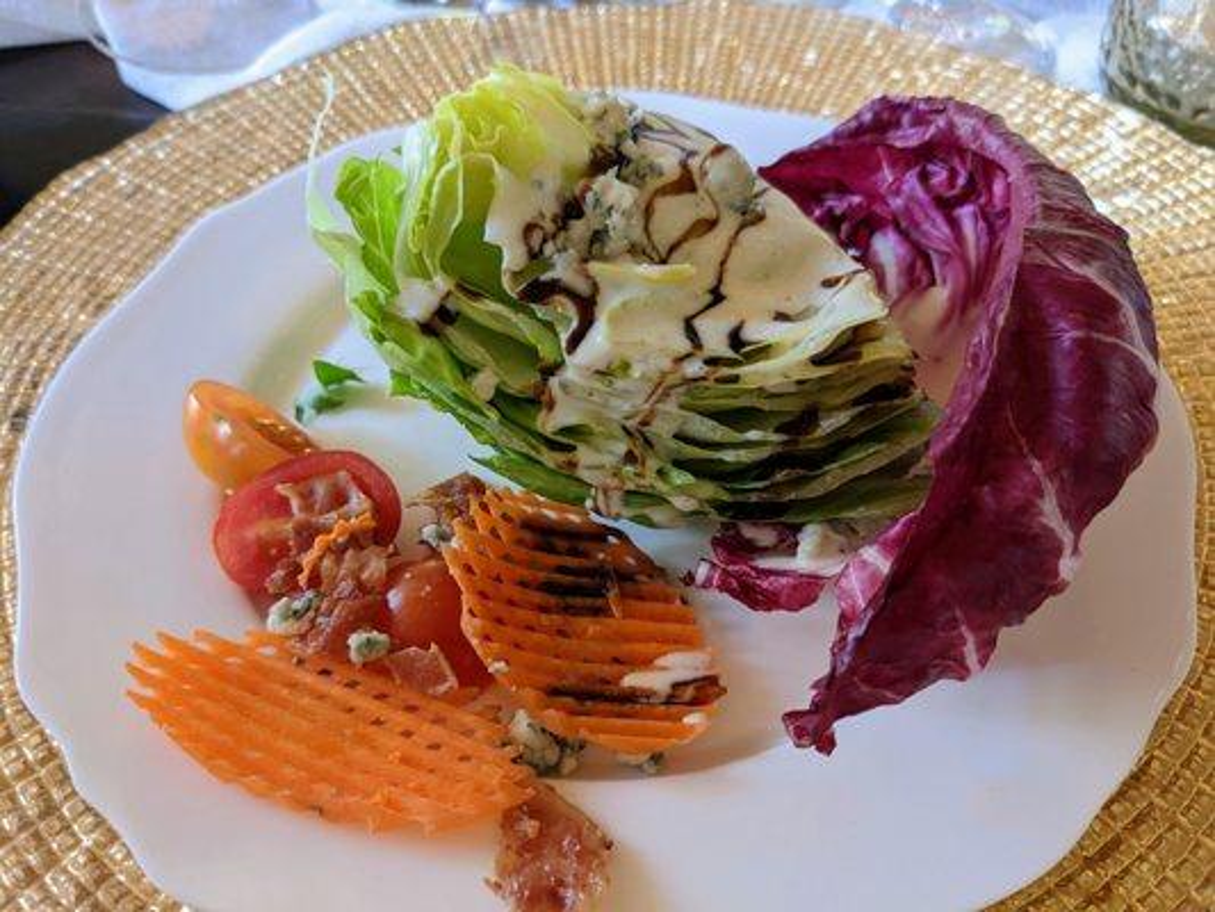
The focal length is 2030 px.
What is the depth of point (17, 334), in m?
0.47
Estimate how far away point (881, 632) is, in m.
0.36
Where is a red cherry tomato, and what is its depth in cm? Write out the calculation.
Pixel: (272, 511)
Opposite edges: (215, 548), (381, 473)
Span in pixels = sqrt((381 - 215)**2 + (548 - 473)**2) = 182 px
True span ~ 3.7 cm
Distance from the camera = focal length * true span / span in pixels = 2030 * 3.7 / 182 = 41.3 cm
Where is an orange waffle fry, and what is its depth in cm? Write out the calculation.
Pixel: (324, 733)
Opposite edges: (128, 669), (525, 796)
Span in pixels = sqrt((525 - 128)**2 + (796 - 669)**2) = 417 px
True span ~ 7.7 cm
Distance from the camera = focal length * true span / span in pixels = 2030 * 7.7 / 417 = 37.5 cm
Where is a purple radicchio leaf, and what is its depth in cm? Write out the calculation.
Pixel: (999, 377)
Opposite edges: (963, 678), (990, 117)
Span in pixels = sqrt((990 - 963)**2 + (678 - 117)**2) = 562 px
True span ~ 10.2 cm
Distance from the camera = focal length * true span / span in pixels = 2030 * 10.2 / 562 = 36.8 cm
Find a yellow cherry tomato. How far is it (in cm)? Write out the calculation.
Pixel: (235, 434)
Opposite edges: (183, 413), (306, 452)
Span in pixels = sqrt((306 - 183)**2 + (452 - 413)**2) = 129 px
True span ~ 2.7 cm
Distance from the camera = focal length * true span / span in pixels = 2030 * 2.7 / 129 = 42.5 cm
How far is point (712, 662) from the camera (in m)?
0.40
